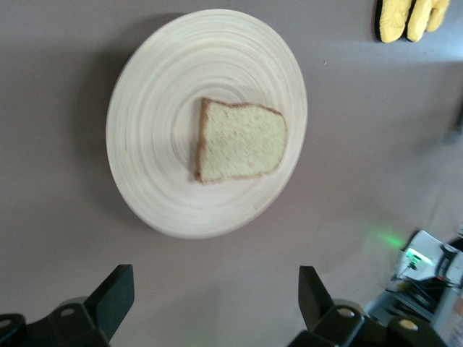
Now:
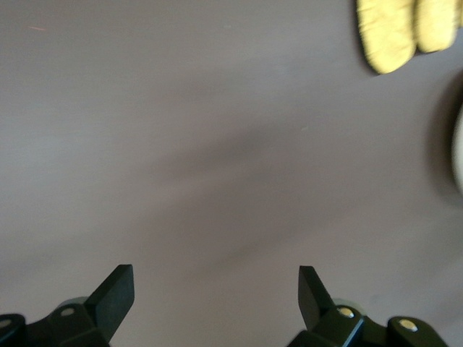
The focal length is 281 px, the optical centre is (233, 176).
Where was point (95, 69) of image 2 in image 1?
out of view
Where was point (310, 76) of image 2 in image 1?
[341, 21]
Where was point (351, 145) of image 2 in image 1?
[345, 94]
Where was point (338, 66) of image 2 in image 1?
[359, 23]
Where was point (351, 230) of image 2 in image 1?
[324, 165]
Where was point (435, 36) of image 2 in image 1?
[417, 29]
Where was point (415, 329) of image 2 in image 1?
on the gripper
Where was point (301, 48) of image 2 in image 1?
out of view
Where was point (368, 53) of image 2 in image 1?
[380, 21]
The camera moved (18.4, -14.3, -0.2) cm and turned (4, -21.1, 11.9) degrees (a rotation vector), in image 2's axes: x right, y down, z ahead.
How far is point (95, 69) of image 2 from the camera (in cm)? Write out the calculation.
In image 1: out of view, so can't triangulate
Depth by eye ≈ 33.3 cm
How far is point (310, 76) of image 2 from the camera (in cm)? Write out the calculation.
In image 1: (341, 21)
Lens distortion: small
With the camera's turn undone = (341, 21) rotated by (-4, 21.1, -11.9) degrees = (434, -18)
Shift in x = 434 - 310 = 124 px
Pixels from centre = 434 - 233 = 201 px
Depth = (focal length · move right - pixels from centre · move ahead) / shift = (281 · 18.4 - 201 · (-0.2)) / 124 = (5170.4 - (-40.2)) / 124 = 5210.6 / 124 = 42.0 cm
